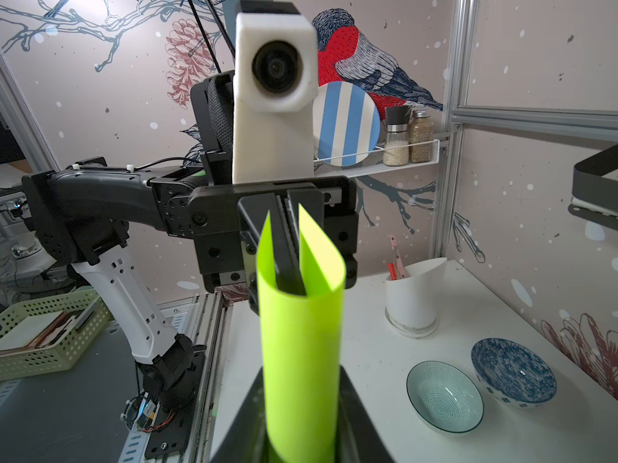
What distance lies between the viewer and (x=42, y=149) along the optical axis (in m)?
0.575

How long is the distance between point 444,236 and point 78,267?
3.018 feet

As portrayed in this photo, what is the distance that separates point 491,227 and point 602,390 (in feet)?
1.145

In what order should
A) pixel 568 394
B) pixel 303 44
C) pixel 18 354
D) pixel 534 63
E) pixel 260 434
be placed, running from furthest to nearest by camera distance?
1. pixel 18 354
2. pixel 534 63
3. pixel 568 394
4. pixel 303 44
5. pixel 260 434

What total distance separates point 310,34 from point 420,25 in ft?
2.327

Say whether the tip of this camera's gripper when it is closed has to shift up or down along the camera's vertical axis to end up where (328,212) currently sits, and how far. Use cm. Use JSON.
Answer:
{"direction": "up", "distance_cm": 6.2}

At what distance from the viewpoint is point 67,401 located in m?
0.551

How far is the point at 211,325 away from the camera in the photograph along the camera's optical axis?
69.8 cm

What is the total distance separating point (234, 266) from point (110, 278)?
0.335 metres

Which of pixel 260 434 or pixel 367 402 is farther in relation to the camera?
pixel 367 402

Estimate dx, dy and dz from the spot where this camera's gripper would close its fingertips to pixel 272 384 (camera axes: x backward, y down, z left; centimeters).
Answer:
(3.9, -1.9, 0.5)

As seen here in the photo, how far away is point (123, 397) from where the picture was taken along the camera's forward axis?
1.792 ft

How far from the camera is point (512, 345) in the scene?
0.514 m

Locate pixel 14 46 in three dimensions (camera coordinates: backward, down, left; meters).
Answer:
(-0.503, -0.352, 0.602)

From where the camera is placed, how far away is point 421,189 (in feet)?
2.655

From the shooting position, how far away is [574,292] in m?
0.531

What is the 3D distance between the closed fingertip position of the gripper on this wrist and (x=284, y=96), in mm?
112

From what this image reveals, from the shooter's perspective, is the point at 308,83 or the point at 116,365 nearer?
the point at 308,83

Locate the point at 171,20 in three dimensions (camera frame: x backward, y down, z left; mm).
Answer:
(-543, -424, 296)

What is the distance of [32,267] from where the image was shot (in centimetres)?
105.9

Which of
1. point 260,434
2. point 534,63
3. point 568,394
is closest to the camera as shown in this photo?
point 260,434

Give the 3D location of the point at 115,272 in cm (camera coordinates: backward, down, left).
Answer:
(-38.8, 5.8, 29.7)

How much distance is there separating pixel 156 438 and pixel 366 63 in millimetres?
873

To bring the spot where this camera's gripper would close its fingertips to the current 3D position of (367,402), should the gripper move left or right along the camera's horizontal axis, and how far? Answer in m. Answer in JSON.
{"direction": "right", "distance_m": 0.111}

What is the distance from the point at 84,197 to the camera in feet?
0.988

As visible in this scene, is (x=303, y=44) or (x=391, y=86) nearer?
(x=303, y=44)

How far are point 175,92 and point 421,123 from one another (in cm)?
58.8
